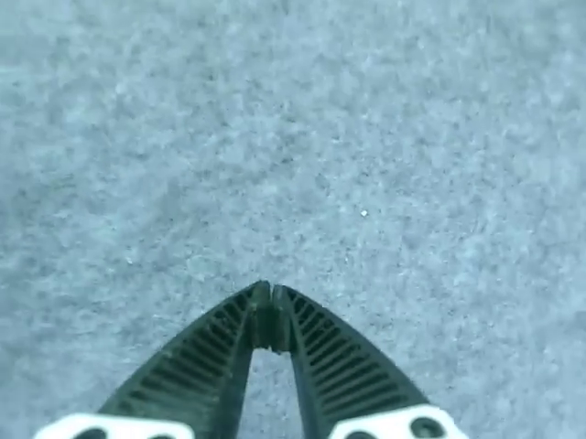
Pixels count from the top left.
Operator: What's the camera depth reading for the spot at pixel x=331, y=123?
Robot: 6.0 inches.
Operator: Would the spot at pixel x=516, y=77 be more than 9 inches from the camera in this shot?
Robot: Nope.
Operator: So which is further, the spot at pixel x=337, y=349 or the spot at pixel x=515, y=53?
Robot: The spot at pixel x=515, y=53.
Operator: Can you measure the spot at pixel x=516, y=77 to the spot at pixel x=515, y=53?
Robot: 0.4 inches.
